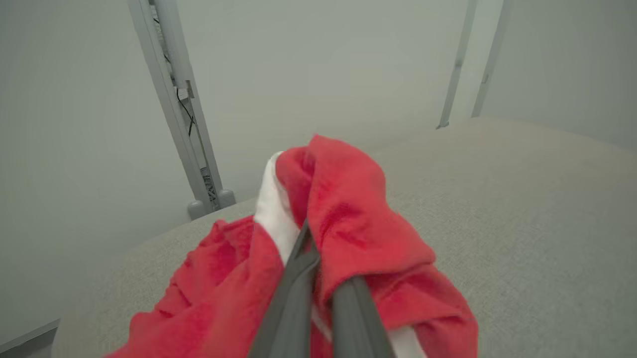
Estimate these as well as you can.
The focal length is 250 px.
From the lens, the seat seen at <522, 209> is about 0.266 metres away.
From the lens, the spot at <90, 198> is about 0.463 metres away.
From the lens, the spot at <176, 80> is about 0.471 metres away.
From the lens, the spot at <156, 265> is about 0.251 metres away.
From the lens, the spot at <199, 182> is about 0.587 metres away.
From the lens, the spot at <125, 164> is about 0.477 metres away.
